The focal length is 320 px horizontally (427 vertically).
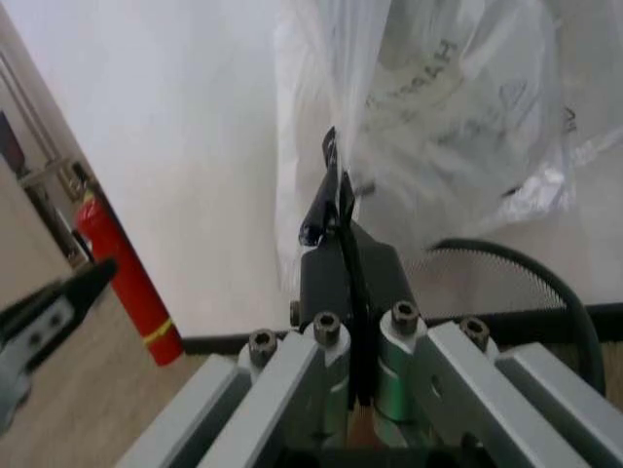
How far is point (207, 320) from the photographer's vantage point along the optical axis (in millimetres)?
854

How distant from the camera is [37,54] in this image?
69.8 cm

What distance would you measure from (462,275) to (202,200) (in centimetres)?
52.2

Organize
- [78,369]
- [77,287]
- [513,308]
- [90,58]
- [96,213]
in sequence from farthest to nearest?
[78,369]
[96,213]
[90,58]
[513,308]
[77,287]

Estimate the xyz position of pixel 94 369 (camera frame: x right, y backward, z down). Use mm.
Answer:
(-796, -1170, 371)

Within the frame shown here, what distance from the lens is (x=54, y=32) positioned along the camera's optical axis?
2.160ft

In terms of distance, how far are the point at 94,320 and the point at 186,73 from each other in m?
1.377

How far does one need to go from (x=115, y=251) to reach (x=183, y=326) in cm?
24.0

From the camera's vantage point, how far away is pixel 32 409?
114.8 cm

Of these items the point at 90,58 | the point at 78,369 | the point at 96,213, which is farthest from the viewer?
the point at 78,369

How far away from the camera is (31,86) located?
2.408 m

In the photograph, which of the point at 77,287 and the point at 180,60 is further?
the point at 180,60

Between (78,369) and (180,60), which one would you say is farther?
(78,369)

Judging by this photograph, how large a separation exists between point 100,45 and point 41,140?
267.1cm

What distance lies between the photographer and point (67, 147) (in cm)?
250.0

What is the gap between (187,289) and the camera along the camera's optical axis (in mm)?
832

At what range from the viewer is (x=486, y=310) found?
53.1 centimetres

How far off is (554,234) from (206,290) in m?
0.714

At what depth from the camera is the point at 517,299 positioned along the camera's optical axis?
19.73 inches

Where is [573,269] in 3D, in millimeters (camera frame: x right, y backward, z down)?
(384, -449, 36)

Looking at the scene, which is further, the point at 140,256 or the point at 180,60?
the point at 140,256

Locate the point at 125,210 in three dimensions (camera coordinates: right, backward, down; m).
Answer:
(-0.468, -0.804, -0.051)

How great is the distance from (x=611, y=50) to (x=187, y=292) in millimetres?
859
